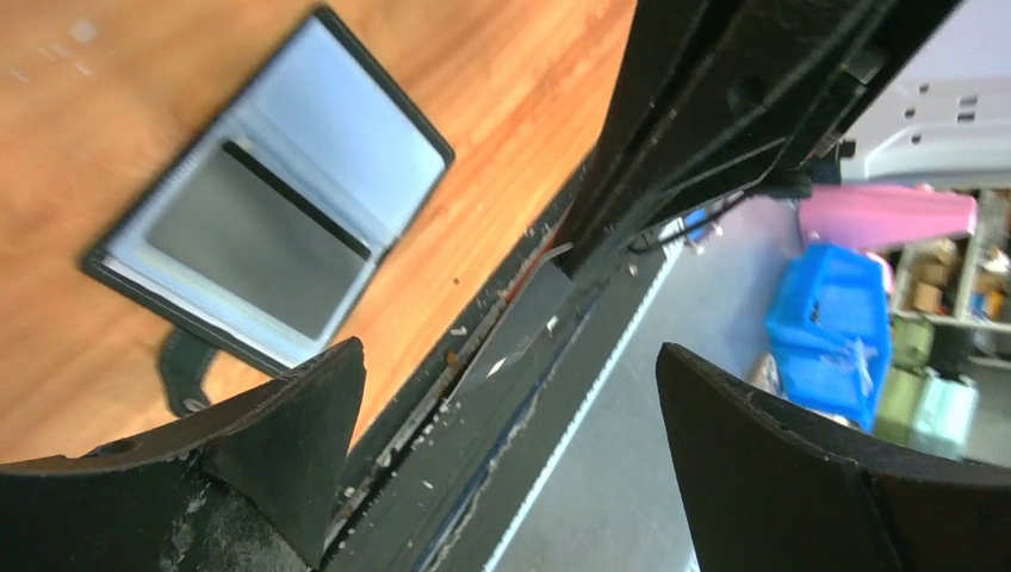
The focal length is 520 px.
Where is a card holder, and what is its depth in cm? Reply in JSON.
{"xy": [275, 225], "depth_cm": 23.3}
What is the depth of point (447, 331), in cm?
32.3
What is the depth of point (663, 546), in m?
0.568
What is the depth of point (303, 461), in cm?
10.4
